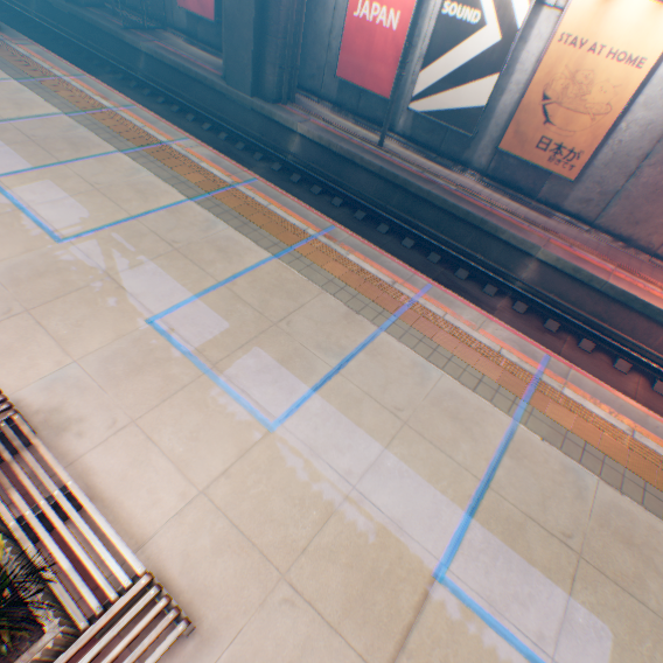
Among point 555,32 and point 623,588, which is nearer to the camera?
point 623,588

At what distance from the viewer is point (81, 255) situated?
24.5ft

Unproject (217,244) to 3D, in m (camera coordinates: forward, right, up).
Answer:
(8.59, -2.62, 1.97)

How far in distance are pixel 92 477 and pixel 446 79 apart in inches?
590

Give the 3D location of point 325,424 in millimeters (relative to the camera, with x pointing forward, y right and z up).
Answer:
(5937, -112, -1502)

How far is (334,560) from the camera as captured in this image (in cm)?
461

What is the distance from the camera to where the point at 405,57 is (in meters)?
12.8

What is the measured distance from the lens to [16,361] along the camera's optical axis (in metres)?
5.59

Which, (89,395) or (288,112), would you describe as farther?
(288,112)

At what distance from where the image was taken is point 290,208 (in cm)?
1040

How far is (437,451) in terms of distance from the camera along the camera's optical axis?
6.02 meters

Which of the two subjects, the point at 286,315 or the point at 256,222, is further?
the point at 256,222

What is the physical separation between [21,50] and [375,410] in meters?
19.2

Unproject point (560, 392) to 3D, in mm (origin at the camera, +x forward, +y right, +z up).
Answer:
(7567, 4577, -1244)

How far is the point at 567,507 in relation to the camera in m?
5.81

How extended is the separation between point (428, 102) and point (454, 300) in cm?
873

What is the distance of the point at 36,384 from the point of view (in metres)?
5.40

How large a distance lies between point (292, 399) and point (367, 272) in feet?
13.5

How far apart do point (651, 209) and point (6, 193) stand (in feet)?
57.5

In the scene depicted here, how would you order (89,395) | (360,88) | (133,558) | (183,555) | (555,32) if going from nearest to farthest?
1. (133,558)
2. (183,555)
3. (89,395)
4. (555,32)
5. (360,88)

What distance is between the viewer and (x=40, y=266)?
7018 millimetres

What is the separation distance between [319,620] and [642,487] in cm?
590

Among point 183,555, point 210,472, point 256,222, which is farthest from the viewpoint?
point 256,222
